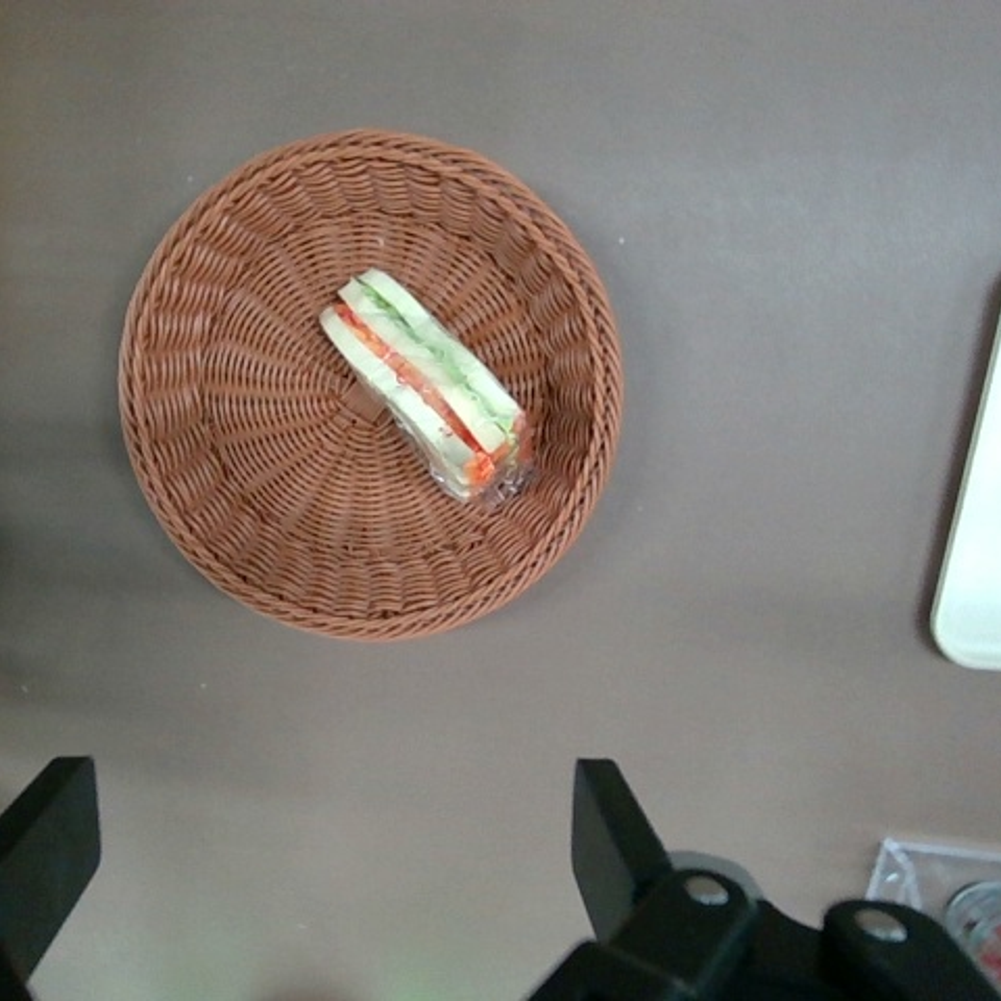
Question: How wide does the basket at (286, 484) measure? In millimeters, please. Roughly is fine. Tell me briefly.
Answer: About 292 mm.

Question: How far from the camera would you say the basket at (286, 484) is? In millimeters, please. Roughly is fine. Tell me briefly.
Answer: Somewhere near 528 mm.

